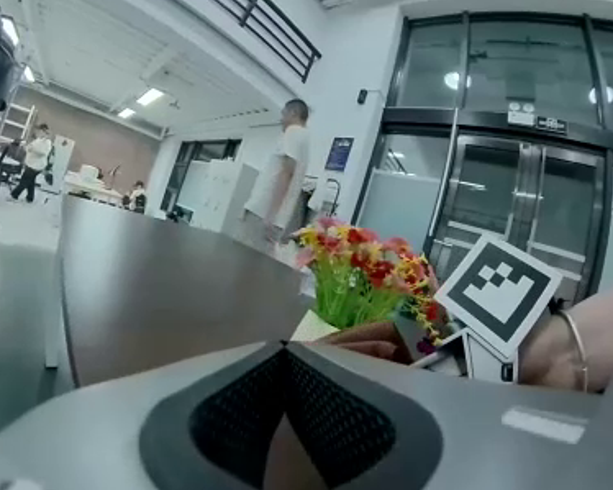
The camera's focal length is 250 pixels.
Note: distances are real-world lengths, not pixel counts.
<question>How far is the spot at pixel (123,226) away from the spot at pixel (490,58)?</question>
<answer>404.5 centimeters</answer>
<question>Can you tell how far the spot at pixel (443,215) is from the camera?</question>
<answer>252.1 centimeters</answer>
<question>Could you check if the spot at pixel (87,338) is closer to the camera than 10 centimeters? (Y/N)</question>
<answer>N</answer>
